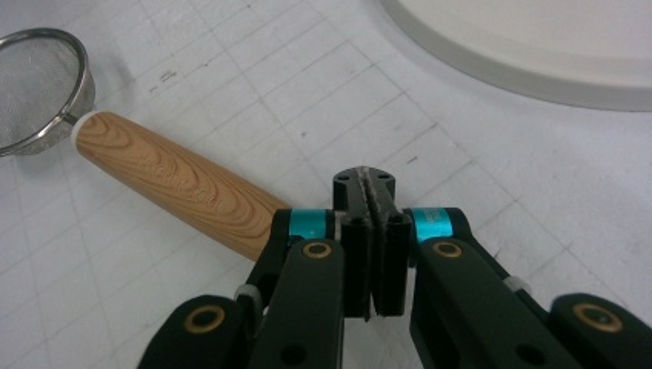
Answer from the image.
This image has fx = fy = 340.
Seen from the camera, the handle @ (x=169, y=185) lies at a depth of 12.0cm.
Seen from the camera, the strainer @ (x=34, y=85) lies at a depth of 18.6cm.
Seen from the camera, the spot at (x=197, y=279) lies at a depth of 12.2cm.
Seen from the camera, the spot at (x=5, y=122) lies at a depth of 17.8cm.
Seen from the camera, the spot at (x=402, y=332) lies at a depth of 10.1cm.
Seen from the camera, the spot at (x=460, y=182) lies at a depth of 11.6cm.
